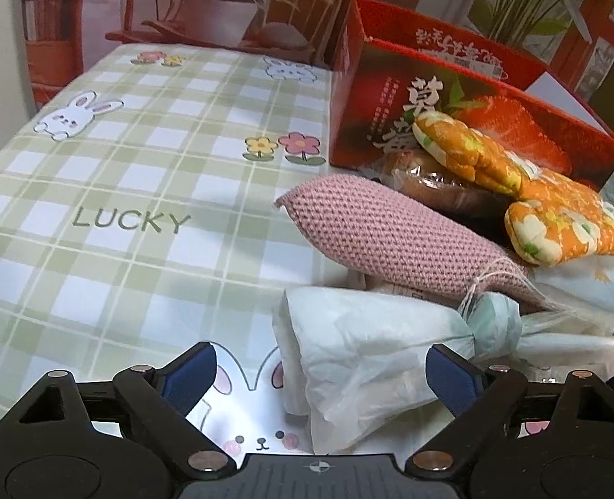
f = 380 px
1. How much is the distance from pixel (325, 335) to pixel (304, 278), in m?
0.105 m.
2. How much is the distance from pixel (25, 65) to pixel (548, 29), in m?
1.189 m.
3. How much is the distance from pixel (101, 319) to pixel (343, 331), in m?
0.151 m.
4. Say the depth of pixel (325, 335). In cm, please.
15.7 cm.
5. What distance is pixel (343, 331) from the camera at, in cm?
15.9 cm.
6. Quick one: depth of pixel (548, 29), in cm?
50.5 cm.
